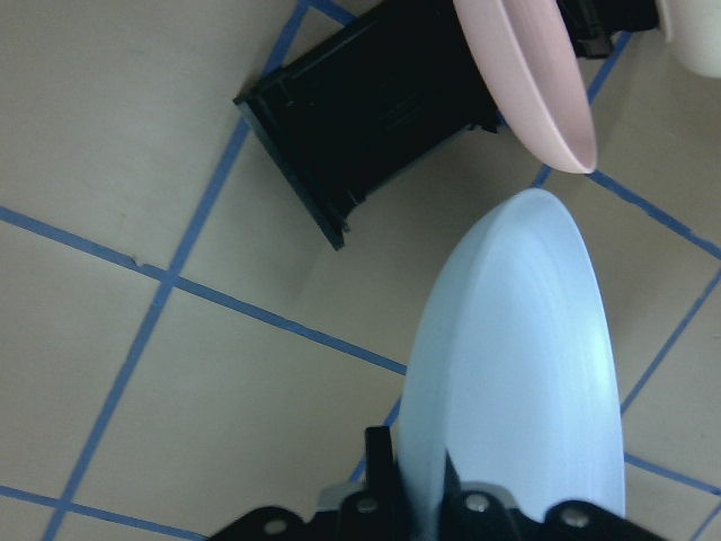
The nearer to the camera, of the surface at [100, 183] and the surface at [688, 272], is the surface at [100, 183].
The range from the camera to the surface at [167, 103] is 0.371 m.
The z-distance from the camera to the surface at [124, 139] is 0.374 m.
